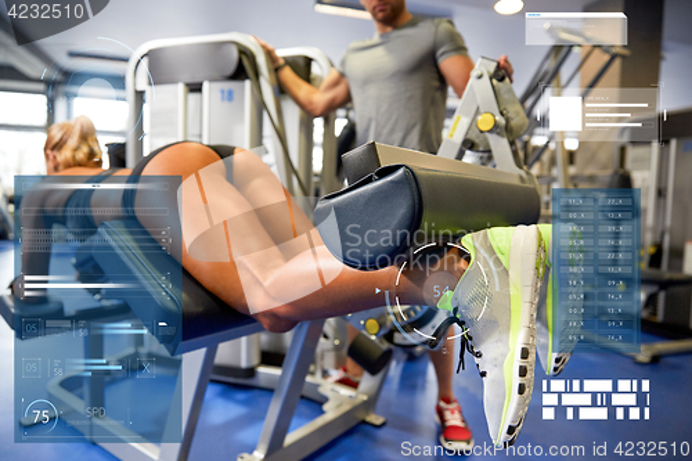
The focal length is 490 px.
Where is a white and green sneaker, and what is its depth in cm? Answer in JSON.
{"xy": [501, 320], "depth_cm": 63.8}
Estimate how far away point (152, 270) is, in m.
0.810
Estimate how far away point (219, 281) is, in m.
0.826
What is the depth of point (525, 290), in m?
0.631
